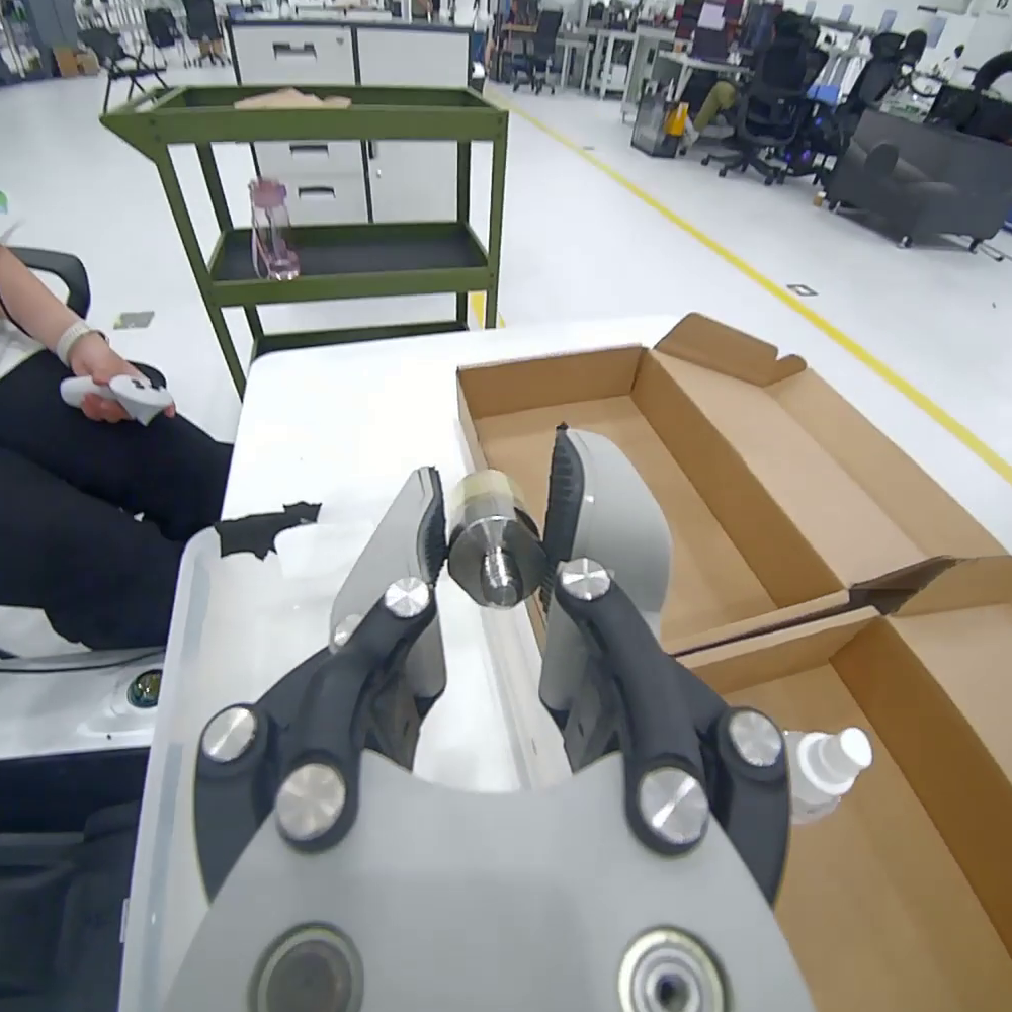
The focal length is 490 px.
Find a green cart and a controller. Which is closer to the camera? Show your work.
Green cart: pixel (348, 283), depth ≈ 108.7 cm
Controller: pixel (121, 395), depth ≈ 59.0 cm
Comparison: 59.0 < 108.7
Closer to the camera: controller
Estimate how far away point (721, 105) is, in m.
3.506
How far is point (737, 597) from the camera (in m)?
0.389
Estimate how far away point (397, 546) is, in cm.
10.3
